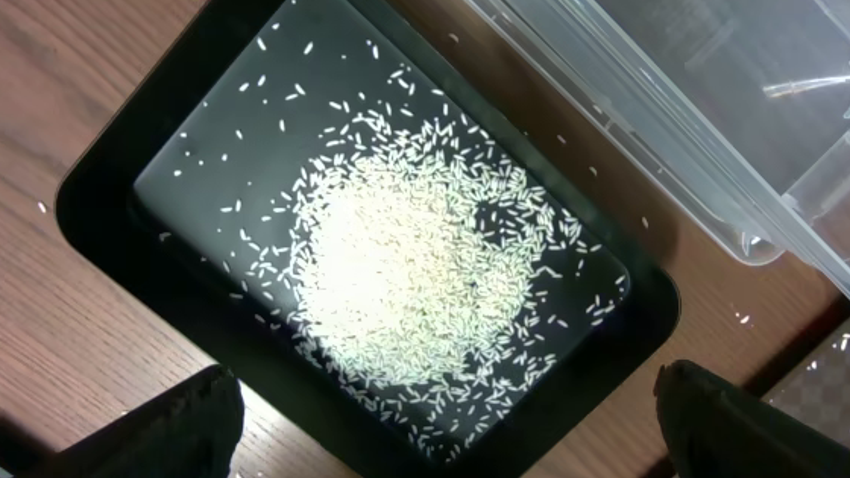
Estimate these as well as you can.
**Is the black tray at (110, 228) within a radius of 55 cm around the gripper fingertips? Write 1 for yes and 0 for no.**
1

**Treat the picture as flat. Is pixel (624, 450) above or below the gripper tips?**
below

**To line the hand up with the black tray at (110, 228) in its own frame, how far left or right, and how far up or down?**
left 17.7 cm; down 4.8 cm

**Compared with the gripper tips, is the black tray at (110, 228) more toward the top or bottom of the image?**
top

